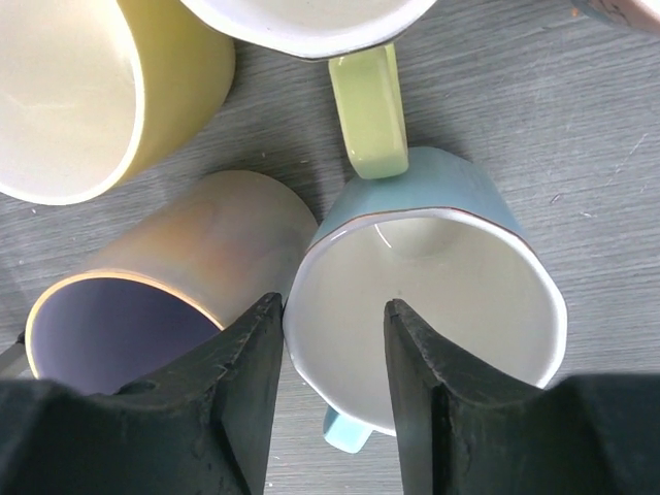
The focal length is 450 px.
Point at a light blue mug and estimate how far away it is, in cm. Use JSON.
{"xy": [418, 242], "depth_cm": 23.2}
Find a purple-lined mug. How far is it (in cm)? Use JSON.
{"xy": [168, 284], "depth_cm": 13.2}
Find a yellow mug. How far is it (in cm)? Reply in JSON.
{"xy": [65, 88], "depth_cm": 16.8}
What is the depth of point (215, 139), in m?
0.231
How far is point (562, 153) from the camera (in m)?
0.209
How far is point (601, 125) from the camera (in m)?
0.201
